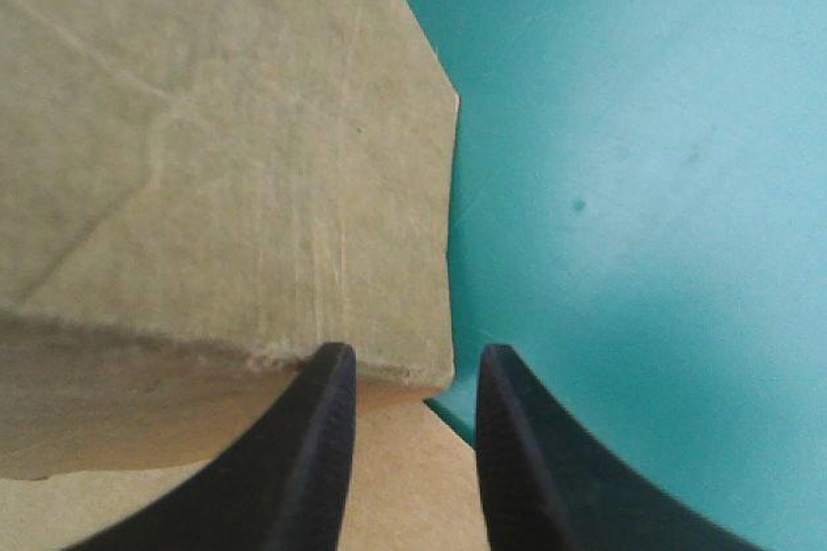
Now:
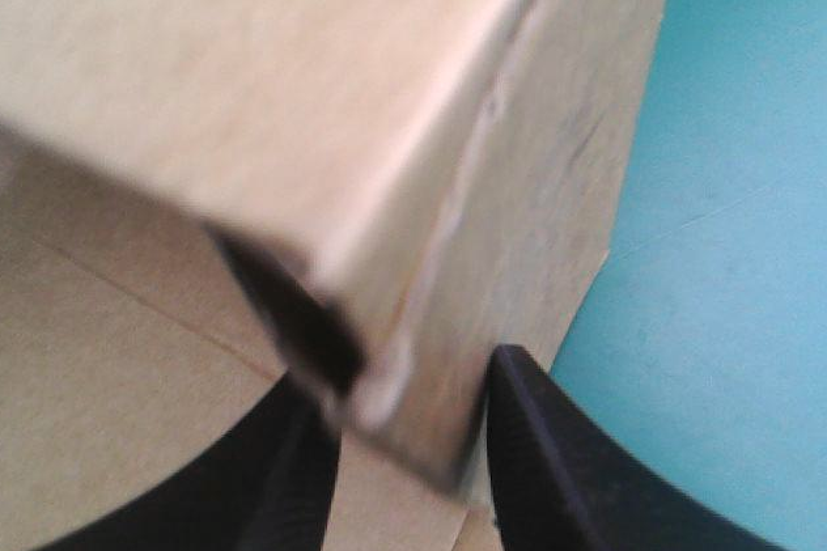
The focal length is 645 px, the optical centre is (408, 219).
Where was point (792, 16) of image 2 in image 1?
out of view
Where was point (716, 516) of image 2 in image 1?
on the gripper
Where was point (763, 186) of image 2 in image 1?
out of view
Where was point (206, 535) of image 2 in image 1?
on the gripper
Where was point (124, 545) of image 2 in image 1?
on the gripper
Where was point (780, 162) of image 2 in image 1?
out of view
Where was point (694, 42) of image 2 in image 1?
out of view
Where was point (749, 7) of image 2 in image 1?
out of view
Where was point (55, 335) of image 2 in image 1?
out of view
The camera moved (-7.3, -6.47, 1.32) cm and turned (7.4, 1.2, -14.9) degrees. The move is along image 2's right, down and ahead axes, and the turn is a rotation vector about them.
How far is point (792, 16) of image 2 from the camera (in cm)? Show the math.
Same point in image 1: out of view, so can't triangulate
Depth ≈ 25.1 cm
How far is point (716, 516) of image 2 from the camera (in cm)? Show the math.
Same point in image 1: it moves with the camera, so can't triangulate
Depth ≈ 7.0 cm
